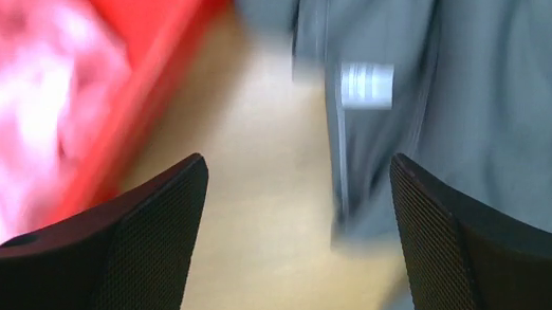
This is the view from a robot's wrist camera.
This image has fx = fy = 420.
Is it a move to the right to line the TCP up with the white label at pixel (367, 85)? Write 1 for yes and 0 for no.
1
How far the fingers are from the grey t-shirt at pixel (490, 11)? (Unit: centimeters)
14.9 centimeters
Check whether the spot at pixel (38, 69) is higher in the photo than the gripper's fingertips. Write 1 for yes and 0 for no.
1
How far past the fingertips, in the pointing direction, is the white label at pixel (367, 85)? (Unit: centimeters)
8.7 centimeters
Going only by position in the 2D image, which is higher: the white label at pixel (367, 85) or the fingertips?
the white label at pixel (367, 85)
